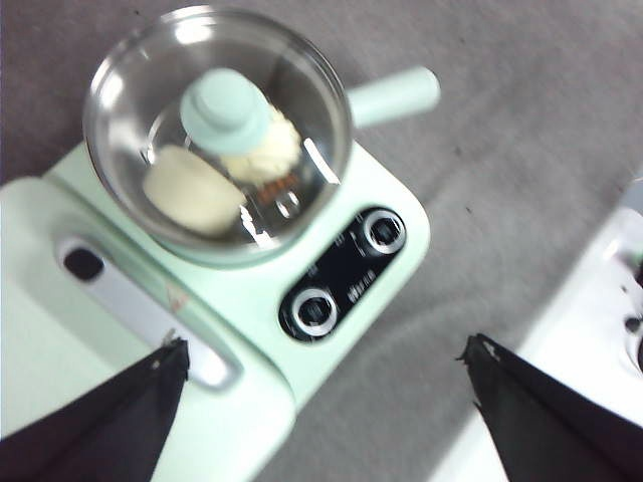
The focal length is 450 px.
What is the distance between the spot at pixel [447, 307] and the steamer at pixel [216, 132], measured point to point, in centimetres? 28.8 centimetres.
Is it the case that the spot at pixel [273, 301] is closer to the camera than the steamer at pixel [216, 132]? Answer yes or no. No.
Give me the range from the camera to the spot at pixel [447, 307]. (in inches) 17.3 inches.
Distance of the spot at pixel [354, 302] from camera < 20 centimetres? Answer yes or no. No.
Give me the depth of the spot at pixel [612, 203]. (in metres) 0.494 metres.
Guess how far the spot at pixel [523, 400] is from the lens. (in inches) 3.6 inches.
